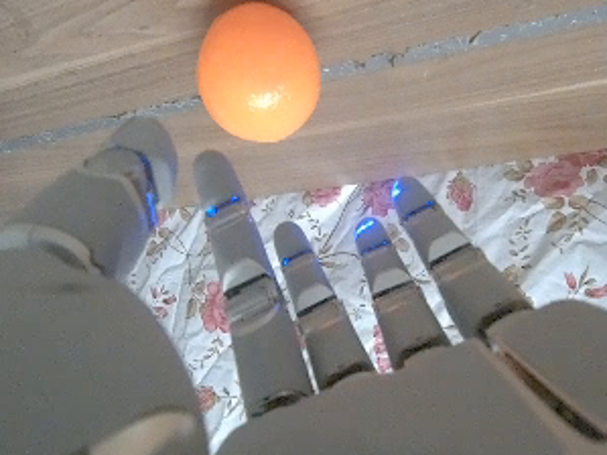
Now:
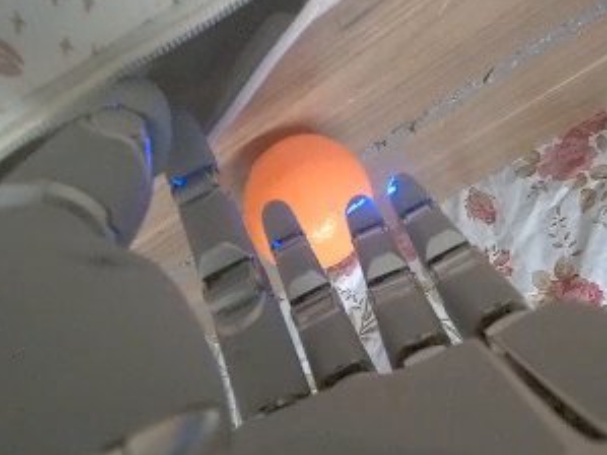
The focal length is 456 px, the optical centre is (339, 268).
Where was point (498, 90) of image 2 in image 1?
[486, 61]
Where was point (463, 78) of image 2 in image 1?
[448, 27]
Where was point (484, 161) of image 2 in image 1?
[476, 145]
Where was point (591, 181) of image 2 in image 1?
[567, 208]
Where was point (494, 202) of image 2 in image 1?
[474, 192]
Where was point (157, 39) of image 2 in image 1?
out of view
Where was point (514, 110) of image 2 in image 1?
[505, 97]
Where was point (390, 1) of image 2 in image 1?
out of view
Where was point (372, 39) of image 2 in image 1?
out of view
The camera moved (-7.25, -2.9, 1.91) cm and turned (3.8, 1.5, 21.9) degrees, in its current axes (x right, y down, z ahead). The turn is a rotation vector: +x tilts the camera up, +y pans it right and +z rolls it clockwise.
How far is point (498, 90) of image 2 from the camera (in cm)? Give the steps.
Same point in image 1: (486, 61)
Lens distortion: small, but non-square pixels can throw off triangulation
Depth: about 33.6 cm
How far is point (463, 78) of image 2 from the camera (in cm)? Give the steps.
Same point in image 1: (448, 27)
Lens distortion: small, but non-square pixels can throw off triangulation
Depth: about 29.4 cm
